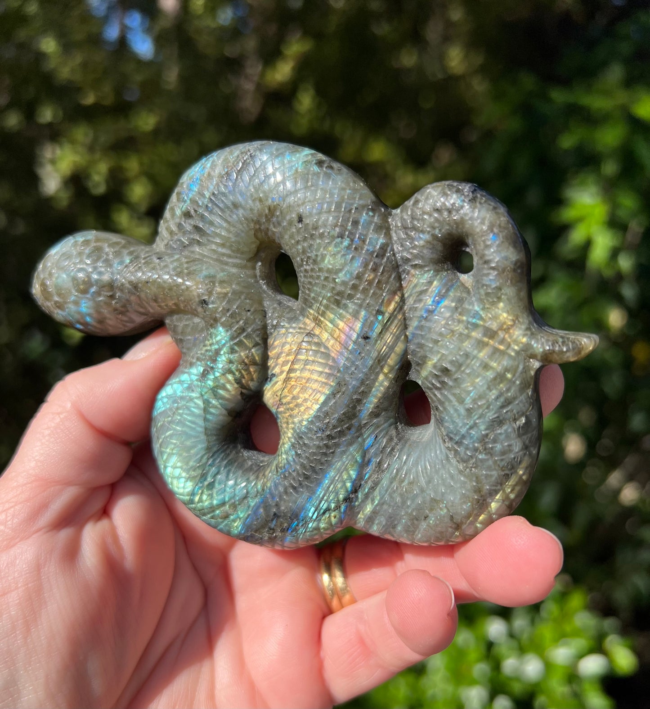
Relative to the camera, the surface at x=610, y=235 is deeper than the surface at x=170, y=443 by four centimetres.
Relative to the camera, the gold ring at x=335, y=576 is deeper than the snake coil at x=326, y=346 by three centimetres.
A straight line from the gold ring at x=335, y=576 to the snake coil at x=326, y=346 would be six centimetres long.
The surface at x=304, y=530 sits sixteen centimetres from the camera.
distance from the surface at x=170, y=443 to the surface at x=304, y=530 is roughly three centimetres
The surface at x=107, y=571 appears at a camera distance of seventeen centimetres.
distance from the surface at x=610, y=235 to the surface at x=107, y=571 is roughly fifteen centimetres
